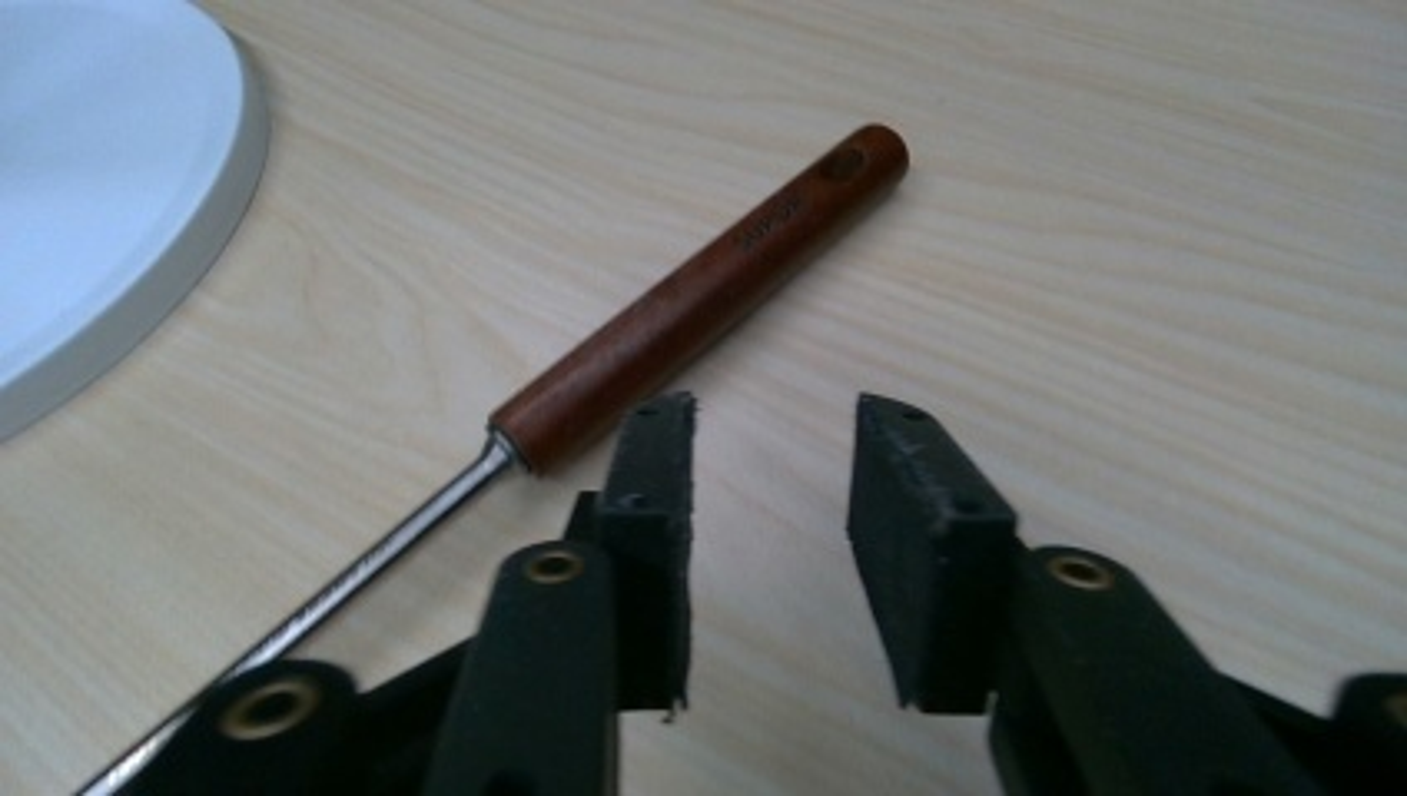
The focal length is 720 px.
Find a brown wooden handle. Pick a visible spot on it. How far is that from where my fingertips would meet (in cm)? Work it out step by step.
Where the fingertips would meet: pixel (759, 439), depth ~ 11.2 cm
Brown wooden handle: pixel (622, 363), depth ~ 15.6 cm
Ahead = object depth - fingertip depth = 15.6 - 11.2 = 4.4 cm
Right of the fingertips ~ -2.6 cm
Down from the fingertips ~ -1.4 cm
Distance = sqrt(ahead**2 + right**2 + down**2) = sqrt(4.4**2 + (-2.6)**2 + (-1.4)**2) = 5.3 cm
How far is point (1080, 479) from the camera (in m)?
0.150
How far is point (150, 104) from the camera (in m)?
0.220
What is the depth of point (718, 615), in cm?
14.1
